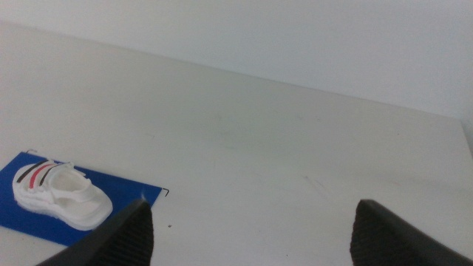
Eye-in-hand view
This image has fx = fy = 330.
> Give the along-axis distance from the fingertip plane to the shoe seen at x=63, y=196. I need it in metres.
about 0.206 metres
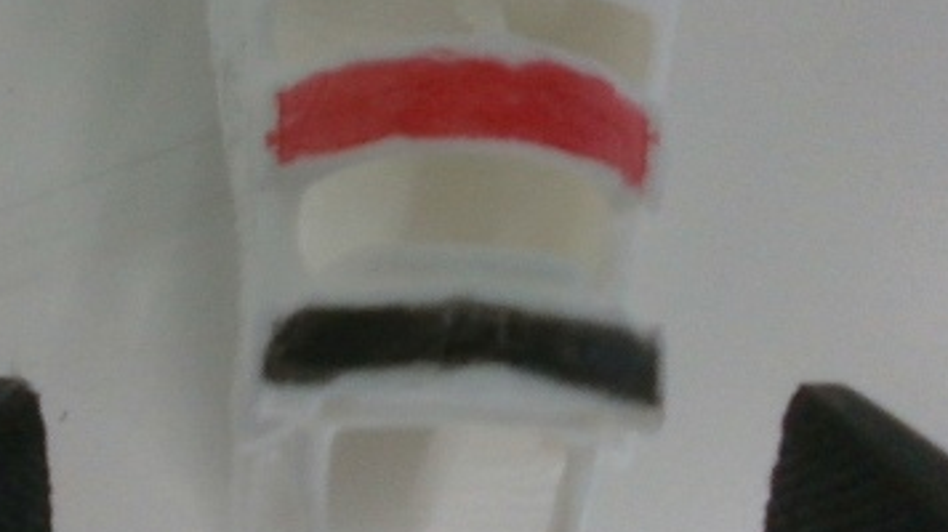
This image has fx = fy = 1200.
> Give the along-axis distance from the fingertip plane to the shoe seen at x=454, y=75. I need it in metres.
about 0.018 metres
